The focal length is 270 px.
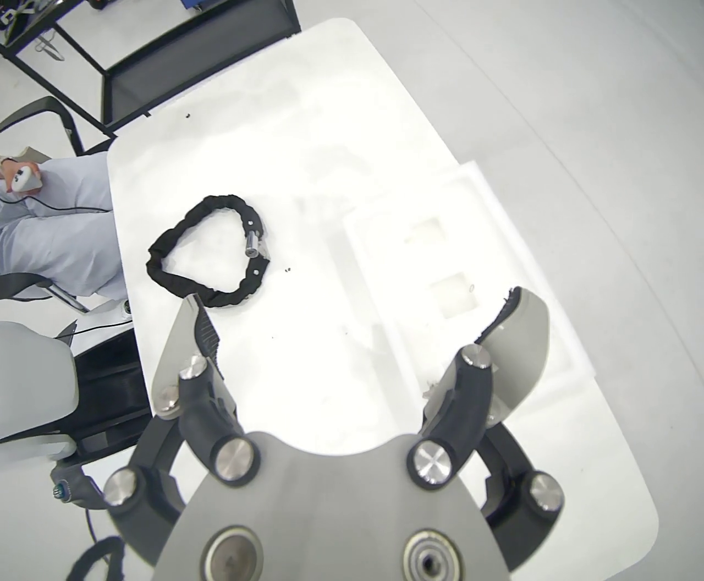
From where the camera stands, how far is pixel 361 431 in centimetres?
34.5

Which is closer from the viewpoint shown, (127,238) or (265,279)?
(265,279)

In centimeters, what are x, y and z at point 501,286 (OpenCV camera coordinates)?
(19.8, 0.8, 32.3)

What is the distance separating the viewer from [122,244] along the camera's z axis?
0.481 meters

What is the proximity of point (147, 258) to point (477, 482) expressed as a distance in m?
0.612

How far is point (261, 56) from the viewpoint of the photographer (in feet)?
1.699

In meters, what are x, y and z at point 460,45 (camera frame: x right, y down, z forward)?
(0.538, -1.076, 1.126)

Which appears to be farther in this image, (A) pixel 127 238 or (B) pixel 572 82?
(B) pixel 572 82

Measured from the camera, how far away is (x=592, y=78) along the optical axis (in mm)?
994

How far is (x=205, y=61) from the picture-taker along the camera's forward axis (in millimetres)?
856

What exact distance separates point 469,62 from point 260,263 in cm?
135.7

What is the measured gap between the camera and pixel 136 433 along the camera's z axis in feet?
2.275

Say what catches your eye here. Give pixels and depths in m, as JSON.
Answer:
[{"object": "black rack", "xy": [164, 50], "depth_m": 0.929}]

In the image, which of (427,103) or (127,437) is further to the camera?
(427,103)

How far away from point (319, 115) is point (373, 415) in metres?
0.493

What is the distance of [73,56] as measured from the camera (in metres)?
1.763

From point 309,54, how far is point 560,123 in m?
1.065

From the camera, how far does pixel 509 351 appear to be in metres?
0.080
